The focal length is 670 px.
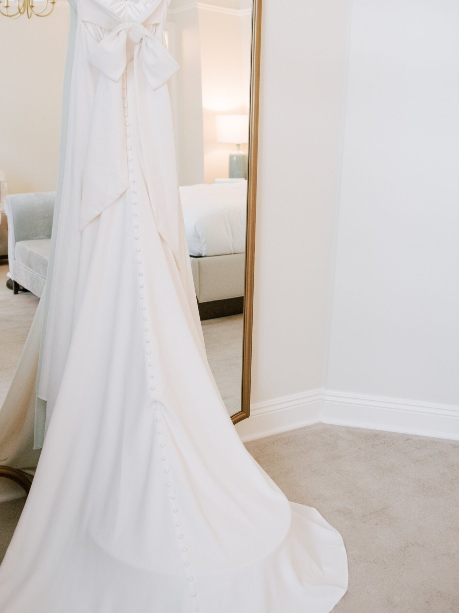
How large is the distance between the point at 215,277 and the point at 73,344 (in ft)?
2.52

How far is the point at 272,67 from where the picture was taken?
2.49m

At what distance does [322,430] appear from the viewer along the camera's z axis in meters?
2.96

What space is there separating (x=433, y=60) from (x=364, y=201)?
596 mm

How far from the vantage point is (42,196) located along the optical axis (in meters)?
2.03

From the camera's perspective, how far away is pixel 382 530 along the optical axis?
7.43 ft

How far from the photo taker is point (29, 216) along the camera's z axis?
2040 mm

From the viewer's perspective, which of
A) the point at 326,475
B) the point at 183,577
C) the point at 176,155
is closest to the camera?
the point at 183,577

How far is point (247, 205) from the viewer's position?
2.51 m

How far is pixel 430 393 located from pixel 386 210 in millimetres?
804

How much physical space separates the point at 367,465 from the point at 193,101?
152 cm

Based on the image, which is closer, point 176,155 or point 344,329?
point 176,155

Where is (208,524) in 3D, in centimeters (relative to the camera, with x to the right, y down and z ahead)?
(-6, 57, 179)

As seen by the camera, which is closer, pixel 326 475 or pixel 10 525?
pixel 10 525

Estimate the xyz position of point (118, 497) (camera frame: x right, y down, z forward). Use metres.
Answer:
(-0.29, 0.50, 1.78)

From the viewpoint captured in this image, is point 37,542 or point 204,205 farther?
point 204,205

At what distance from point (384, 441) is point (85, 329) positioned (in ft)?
5.11

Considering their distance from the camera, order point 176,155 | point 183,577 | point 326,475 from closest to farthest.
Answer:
1. point 183,577
2. point 176,155
3. point 326,475

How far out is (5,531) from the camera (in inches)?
85.1

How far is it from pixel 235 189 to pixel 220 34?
1.76ft

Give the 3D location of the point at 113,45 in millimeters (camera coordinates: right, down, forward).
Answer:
(-313, -704, 1782)

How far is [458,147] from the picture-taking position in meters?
2.66

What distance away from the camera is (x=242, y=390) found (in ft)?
8.87
